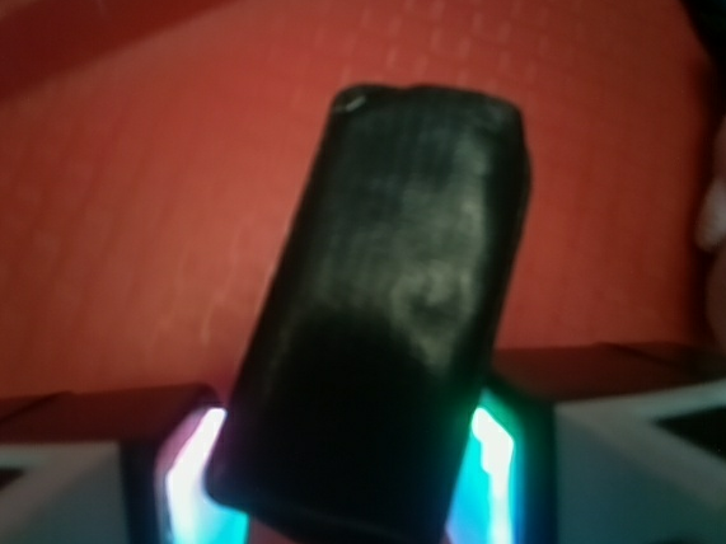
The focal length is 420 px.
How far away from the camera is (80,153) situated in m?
0.082

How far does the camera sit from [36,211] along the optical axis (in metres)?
0.080

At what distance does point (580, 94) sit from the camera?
9.7cm

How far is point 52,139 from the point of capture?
82 millimetres

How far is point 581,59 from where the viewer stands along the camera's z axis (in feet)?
0.324

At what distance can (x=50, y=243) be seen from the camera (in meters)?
0.080

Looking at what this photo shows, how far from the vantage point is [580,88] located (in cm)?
9.8

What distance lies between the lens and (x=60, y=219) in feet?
0.265

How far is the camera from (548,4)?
0.327ft
